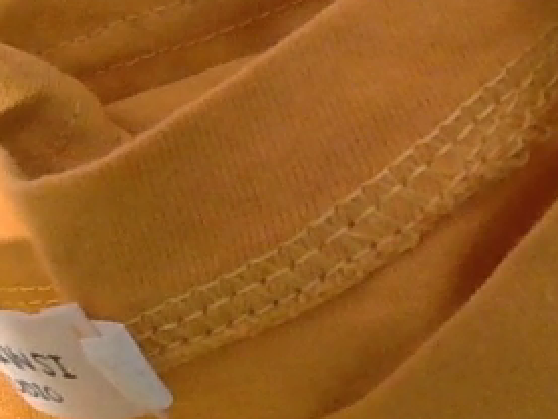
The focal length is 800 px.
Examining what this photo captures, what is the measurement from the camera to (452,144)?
89 mm

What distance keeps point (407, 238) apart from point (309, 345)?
0.054 ft

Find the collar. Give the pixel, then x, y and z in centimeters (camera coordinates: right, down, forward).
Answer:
(512, 144), at (2.7, -0.8, 9.0)

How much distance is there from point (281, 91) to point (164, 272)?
24 millimetres

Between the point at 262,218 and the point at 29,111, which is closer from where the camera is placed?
the point at 262,218

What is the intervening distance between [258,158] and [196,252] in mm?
13

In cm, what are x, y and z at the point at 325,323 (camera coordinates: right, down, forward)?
(0.5, 1.3, 9.0)

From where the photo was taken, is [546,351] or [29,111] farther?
[29,111]

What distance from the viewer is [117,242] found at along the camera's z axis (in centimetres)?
9.0

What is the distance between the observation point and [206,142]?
0.088 m

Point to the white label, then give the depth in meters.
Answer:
(39, 367), 0.098 meters

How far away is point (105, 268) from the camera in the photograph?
9.0 centimetres

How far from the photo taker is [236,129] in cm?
8.8

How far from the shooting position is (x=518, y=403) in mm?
76

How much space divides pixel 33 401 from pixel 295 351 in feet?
0.119

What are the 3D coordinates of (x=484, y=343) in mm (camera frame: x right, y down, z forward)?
(20, 13, 76)

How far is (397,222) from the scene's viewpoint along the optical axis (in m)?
0.089

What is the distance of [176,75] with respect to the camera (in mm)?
121
